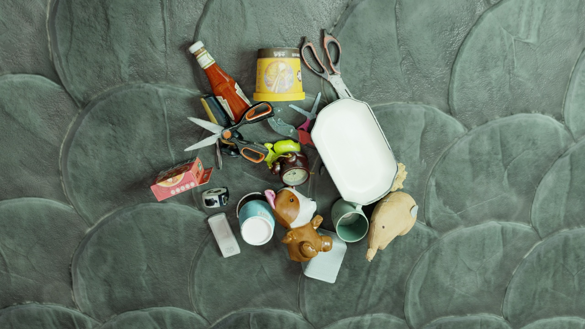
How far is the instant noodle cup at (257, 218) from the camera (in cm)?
106.1
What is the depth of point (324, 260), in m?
1.083
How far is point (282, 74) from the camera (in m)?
0.895
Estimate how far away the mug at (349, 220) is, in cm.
108.0
